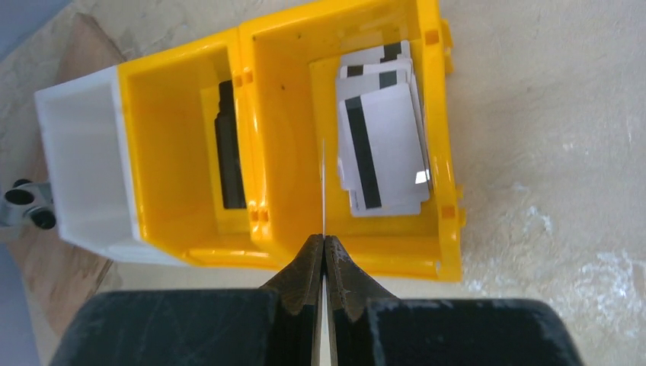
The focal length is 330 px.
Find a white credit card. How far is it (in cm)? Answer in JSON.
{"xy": [378, 113], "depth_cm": 23.3}
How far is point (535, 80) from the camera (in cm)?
21.0
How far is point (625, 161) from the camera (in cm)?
19.4
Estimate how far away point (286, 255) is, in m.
0.226
